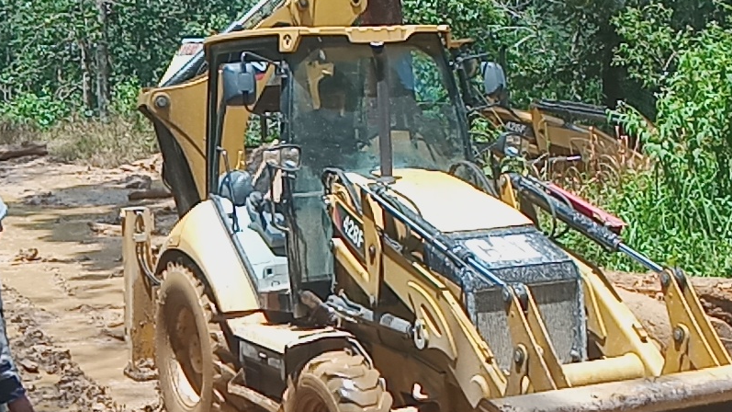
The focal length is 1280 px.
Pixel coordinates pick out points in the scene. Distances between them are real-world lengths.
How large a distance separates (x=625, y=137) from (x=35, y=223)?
24.5 ft

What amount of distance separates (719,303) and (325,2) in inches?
127

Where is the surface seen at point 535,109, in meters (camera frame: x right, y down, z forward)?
(1.86, -1.05, 14.11)

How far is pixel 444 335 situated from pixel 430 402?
521 mm

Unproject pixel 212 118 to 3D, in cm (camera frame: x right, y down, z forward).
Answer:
(-95, -54, 788)

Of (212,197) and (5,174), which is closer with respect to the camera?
(212,197)

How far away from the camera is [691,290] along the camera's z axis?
20.2ft

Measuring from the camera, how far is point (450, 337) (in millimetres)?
5886

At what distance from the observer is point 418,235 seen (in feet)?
20.4

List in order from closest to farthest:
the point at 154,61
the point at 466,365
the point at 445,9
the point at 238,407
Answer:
the point at 466,365, the point at 238,407, the point at 445,9, the point at 154,61

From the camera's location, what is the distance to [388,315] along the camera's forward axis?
641cm

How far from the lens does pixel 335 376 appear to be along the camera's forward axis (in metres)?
6.02

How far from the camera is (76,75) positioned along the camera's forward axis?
31.4m

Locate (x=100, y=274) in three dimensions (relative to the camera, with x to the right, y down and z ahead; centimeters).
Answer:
(-262, 68, 1259)

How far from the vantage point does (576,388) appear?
5525 mm

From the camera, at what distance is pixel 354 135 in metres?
7.21

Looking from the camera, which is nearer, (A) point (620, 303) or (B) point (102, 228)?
(A) point (620, 303)

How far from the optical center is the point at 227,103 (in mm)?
6793

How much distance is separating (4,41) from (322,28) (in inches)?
1220

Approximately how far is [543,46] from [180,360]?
1318cm

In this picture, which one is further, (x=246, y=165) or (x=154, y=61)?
(x=154, y=61)

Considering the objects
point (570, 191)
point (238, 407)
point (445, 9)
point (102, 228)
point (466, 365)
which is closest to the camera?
point (466, 365)

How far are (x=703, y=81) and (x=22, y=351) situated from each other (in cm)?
575
